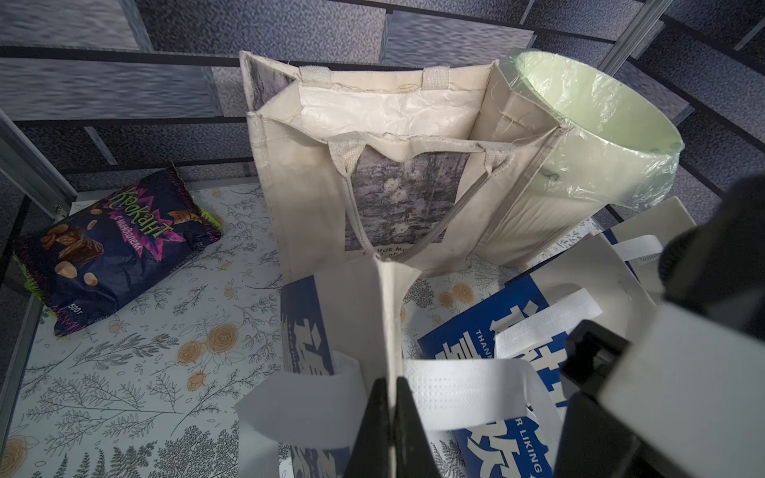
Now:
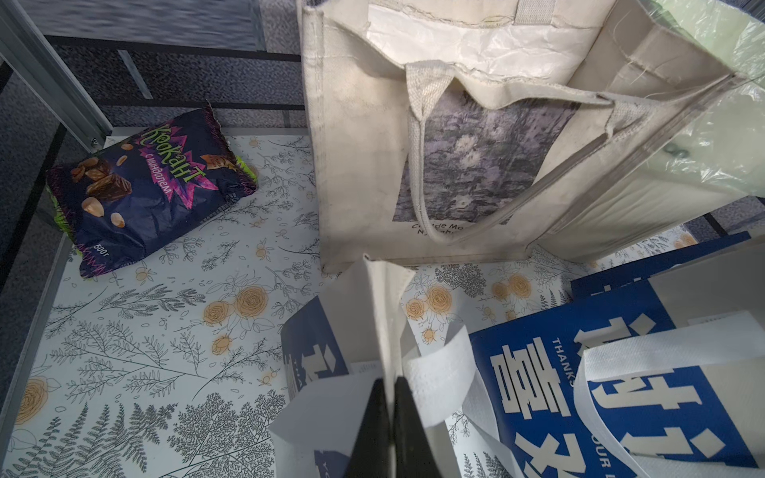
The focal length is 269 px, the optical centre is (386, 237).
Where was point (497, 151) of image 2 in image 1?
[419, 187]
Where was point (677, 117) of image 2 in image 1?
[539, 153]
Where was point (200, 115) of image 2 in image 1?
[165, 175]
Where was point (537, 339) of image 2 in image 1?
[465, 334]
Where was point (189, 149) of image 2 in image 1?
[156, 207]
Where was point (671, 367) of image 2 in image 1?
[550, 336]
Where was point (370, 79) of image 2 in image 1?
[306, 148]
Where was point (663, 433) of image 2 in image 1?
[552, 388]
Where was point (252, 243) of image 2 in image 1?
[220, 285]
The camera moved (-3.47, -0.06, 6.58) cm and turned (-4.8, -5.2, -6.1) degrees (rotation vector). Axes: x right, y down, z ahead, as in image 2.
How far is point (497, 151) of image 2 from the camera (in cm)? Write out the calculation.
In image 1: (419, 187)
Lens distortion: small
Corrected for the turn = (419, 187) rotated by (4.8, 5.2, 6.1) degrees = (452, 168)
Disparity in x = 452 - 497 = -45 px
Pixels from centre = 452 - 386 = 66 px
Depth = (focal length · move right - pixels from centre · move ahead) / disparity = (269 · (-3.47) - 66 · 6.58) / (-45) = (-933.43 - 434.28) / (-45) = -1367.71 / (-45) = 30.4 cm
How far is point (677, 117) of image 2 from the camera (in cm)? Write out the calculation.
In image 1: (539, 153)
Lens distortion: small
Corrected for the turn = (539, 153) rotated by (4.8, 5.2, 6.1) degrees = (589, 141)
Disparity in x = 589 - 677 = -88 px
Pixels from centre = 589 - 386 = 203 px
Depth = (focal length · move right - pixels from centre · move ahead) / disparity = (269 · (-3.47) - 203 · 6.58) / (-88) = (-933.43 - 1335.74) / (-88) = -2269.17 / (-88) = 25.8 cm
